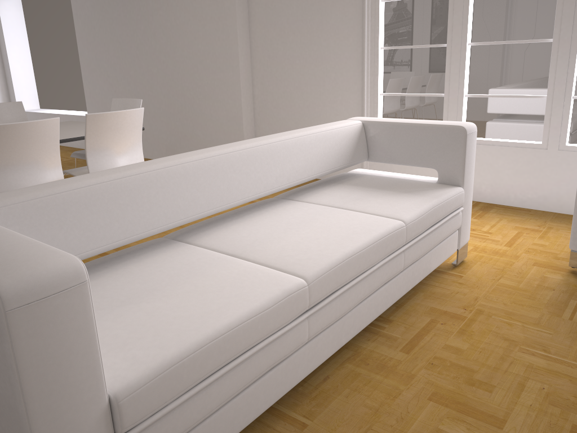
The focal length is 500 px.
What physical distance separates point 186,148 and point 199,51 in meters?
1.21

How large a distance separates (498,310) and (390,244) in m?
0.76

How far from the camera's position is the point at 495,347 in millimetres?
2179

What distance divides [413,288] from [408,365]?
726 millimetres

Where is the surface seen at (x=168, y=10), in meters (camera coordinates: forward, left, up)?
(5.87, 1.41, 2.29)

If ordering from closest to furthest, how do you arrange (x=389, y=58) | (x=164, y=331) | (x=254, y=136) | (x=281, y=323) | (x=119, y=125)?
(x=164, y=331), (x=281, y=323), (x=119, y=125), (x=389, y=58), (x=254, y=136)

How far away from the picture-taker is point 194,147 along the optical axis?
6.18m

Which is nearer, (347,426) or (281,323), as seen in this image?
(281,323)

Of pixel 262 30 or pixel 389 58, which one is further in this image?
pixel 262 30

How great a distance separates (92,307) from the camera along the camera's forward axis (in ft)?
3.56

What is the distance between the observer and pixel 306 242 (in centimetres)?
201

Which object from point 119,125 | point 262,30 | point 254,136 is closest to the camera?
point 119,125

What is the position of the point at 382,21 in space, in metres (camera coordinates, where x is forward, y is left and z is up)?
(4.50, -0.85, 1.66)

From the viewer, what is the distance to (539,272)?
9.50 ft

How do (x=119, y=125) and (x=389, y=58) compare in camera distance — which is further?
(x=389, y=58)

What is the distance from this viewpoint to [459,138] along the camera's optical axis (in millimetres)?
2773

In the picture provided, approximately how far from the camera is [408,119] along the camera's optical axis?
3.05m

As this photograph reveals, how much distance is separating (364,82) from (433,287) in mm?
2489

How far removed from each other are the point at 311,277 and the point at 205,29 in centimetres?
454

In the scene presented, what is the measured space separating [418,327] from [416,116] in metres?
2.63

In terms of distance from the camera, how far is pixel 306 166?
266cm

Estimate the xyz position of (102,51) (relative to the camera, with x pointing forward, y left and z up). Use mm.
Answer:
(6885, 2567, 2135)

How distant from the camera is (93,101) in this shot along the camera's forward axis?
7.34 m
